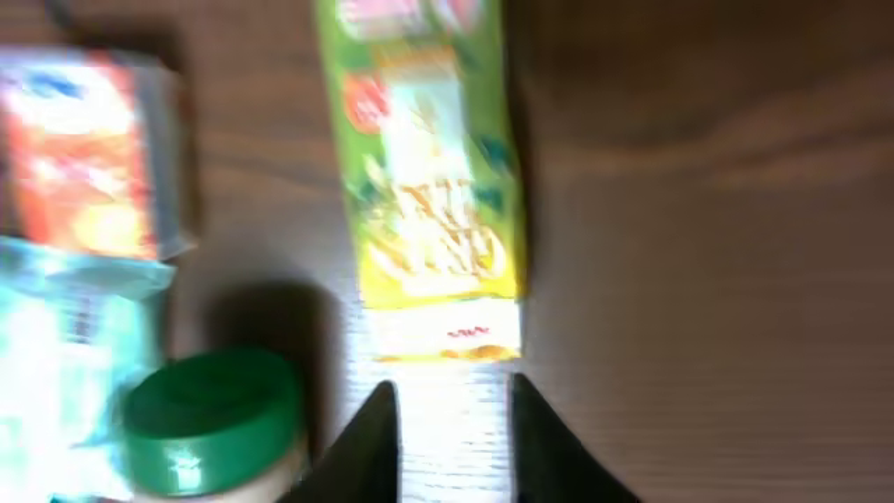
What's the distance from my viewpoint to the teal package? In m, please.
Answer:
~0.194m
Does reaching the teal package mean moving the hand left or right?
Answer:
Left
